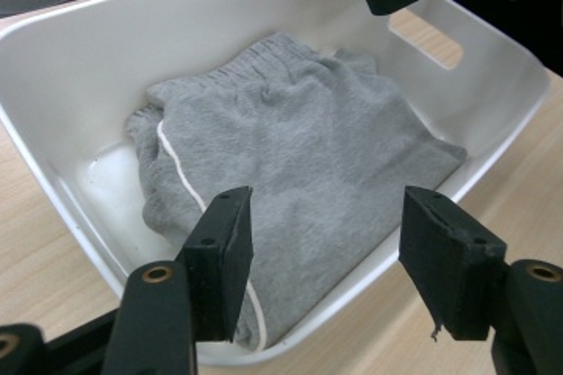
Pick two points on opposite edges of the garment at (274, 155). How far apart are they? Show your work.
Real span ~ 17.2 cm
Endpoints: (197, 75), (368, 252)
Apparent span = sqrt((368 - 197)**2 + (252 - 75)**2) = 246 px
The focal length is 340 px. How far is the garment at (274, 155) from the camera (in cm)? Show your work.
Distance = focal length * real span / apparent span = 340 * 17.2 / 246 = 23.8 cm
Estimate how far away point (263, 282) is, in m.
0.14
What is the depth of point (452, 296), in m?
0.07
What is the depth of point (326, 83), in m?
0.26
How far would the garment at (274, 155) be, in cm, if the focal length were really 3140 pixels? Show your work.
Distance = focal length * real span / apparent span = 3140 * 17.2 / 246 = 219.5 cm
